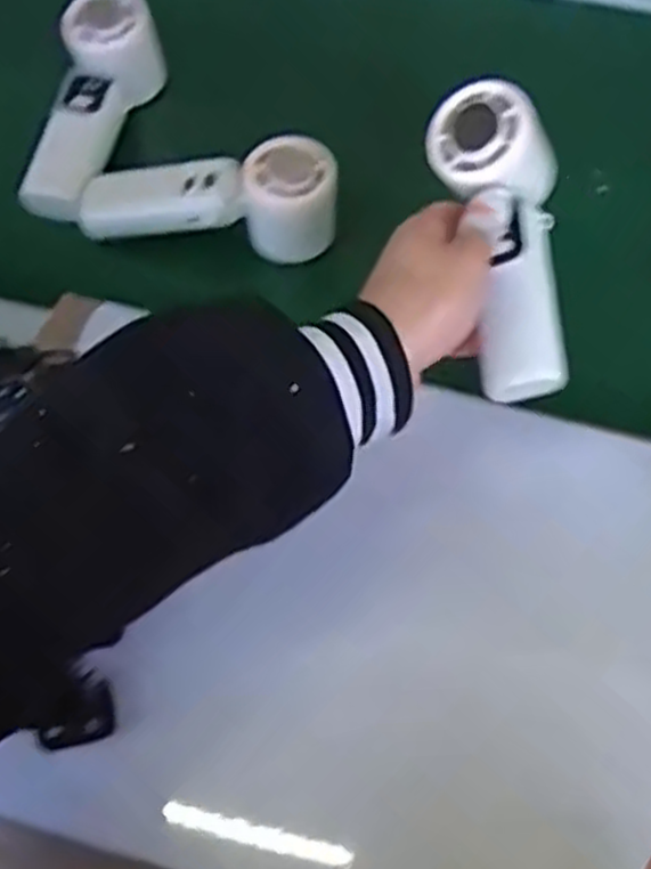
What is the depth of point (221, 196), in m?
0.552
